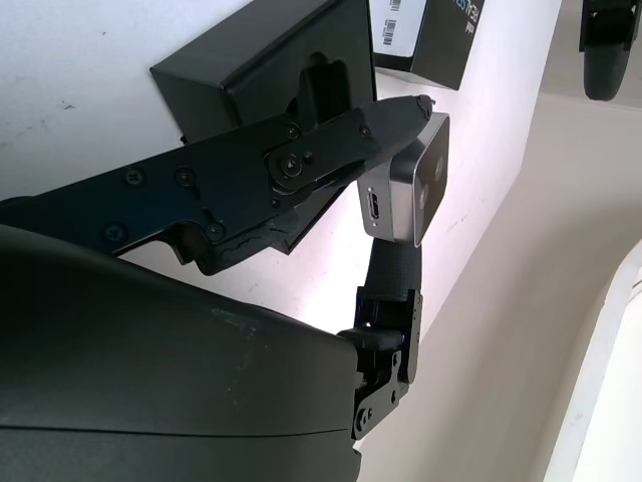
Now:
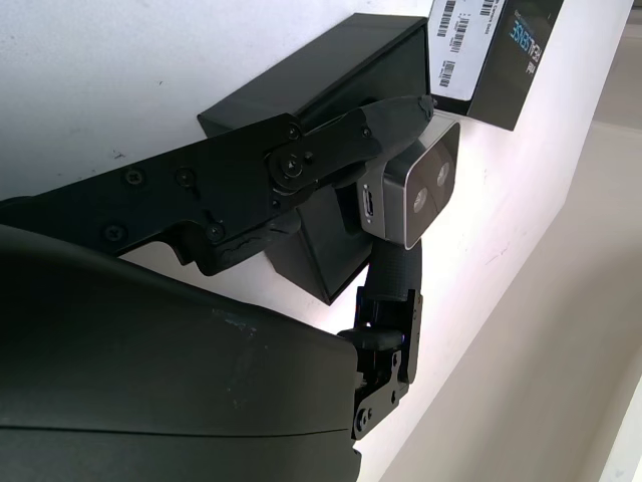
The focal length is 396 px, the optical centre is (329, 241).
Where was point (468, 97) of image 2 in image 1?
[410, 54]
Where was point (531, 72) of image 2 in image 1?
[470, 32]
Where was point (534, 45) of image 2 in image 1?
[470, 5]
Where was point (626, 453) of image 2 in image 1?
[584, 396]
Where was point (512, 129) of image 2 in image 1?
[457, 88]
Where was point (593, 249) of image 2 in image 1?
[548, 213]
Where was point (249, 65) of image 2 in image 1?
[192, 19]
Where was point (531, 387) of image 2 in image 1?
[498, 347]
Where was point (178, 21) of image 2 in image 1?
out of view
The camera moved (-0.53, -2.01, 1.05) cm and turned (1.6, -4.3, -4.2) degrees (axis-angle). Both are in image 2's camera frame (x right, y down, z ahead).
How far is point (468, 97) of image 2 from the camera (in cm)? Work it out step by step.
Same point in image 1: (410, 54)
Lens distortion: small
Without the rotation = (410, 54) rotated by (-1.6, 4.3, 4.2) degrees = (454, 71)
Parallax in y = 71 - 97 = -26 px
Pixels from centre = 71 - 241 = -170 px
Depth = (focal length · move down - pixels from centre · move ahead) / parallax = (396 · (-2.01) - (-170) · 1.05) / (-26) = (-795.96 - (-178.5)) / (-26) = -617.46 / (-26) = 23.7 cm
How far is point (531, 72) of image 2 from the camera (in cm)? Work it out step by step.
Same point in image 1: (470, 32)
Lens distortion: small
Without the rotation = (470, 32) rotated by (-1.6, 4.3, 4.2) degrees = (517, 52)
Parallax in y = 52 - 72 = -20 px
Pixels from centre = 52 - 241 = -189 px
Depth = (focal length · move down - pixels from centre · move ahead) / parallax = (396 · (-2.01) - (-189) · 1.05) / (-20) = (-795.96 - (-198.45)) / (-20) = -597.51 / (-20) = 29.9 cm
